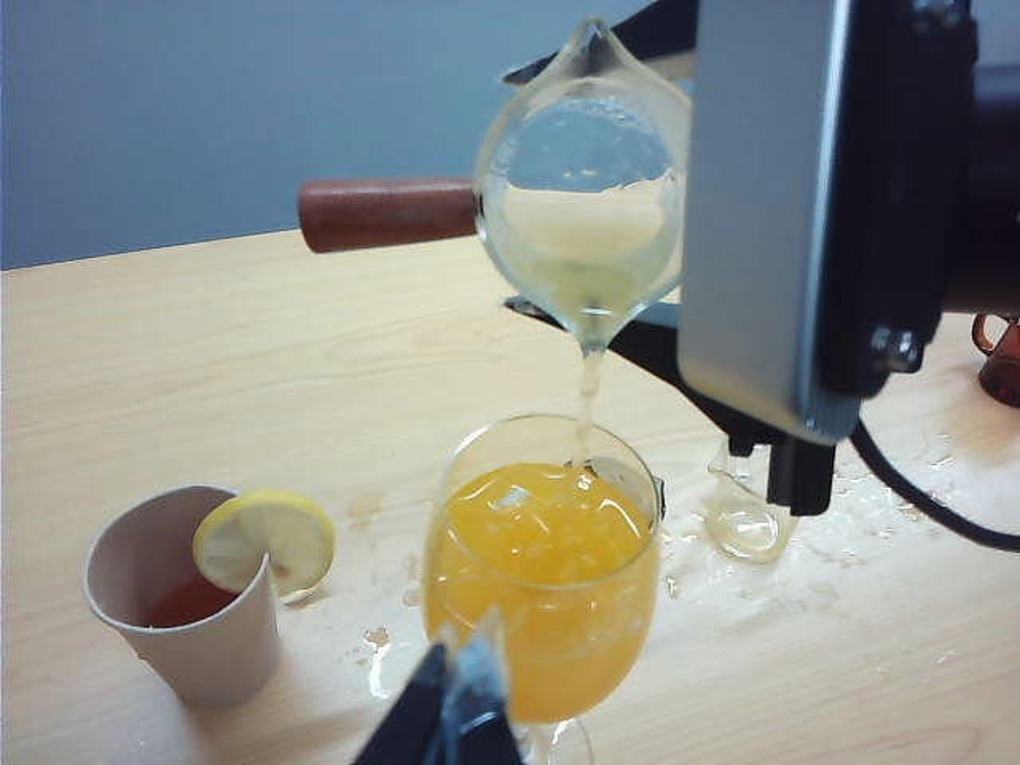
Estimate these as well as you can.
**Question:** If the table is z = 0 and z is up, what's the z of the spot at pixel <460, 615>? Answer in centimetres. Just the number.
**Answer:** 16.2

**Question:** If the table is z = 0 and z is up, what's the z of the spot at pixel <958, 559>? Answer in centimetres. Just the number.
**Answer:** 0.0

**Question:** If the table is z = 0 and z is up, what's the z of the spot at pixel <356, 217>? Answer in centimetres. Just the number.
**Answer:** 26.7

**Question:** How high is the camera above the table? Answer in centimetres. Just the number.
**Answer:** 36.3

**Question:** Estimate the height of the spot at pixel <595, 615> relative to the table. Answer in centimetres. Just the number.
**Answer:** 16.8

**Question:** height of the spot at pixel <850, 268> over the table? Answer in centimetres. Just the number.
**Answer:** 30.9

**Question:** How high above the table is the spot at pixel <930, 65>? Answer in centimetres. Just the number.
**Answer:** 33.2

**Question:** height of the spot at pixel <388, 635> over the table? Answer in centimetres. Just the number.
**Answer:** 0.0

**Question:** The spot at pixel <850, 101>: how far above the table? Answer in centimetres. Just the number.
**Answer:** 32.8

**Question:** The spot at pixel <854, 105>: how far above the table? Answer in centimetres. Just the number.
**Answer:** 32.8

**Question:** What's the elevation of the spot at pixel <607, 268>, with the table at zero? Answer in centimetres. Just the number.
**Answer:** 26.5

